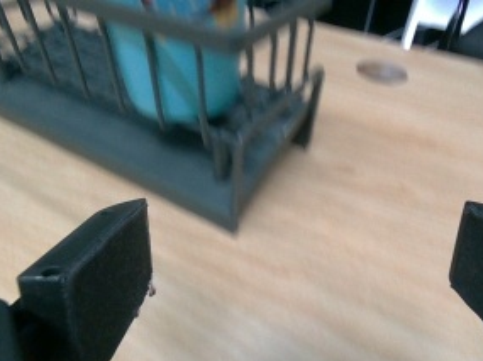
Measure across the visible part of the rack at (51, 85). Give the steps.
Actual size ~ 21.5 cm
Edge pixels: (2, 115), (314, 115)
Size in the image = 314 - 2 = 312 px
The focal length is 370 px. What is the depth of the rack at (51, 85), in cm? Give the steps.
Distance = focal length * actual size / size in the image = 370 * 21.5 / 312 = 25.5 cm
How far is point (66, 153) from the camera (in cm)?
23.8
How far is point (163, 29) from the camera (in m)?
0.14
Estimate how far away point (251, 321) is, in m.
0.16
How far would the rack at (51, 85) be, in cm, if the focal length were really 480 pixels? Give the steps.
Distance = focal length * actual size / size in the image = 480 * 21.5 / 312 = 33.1 cm
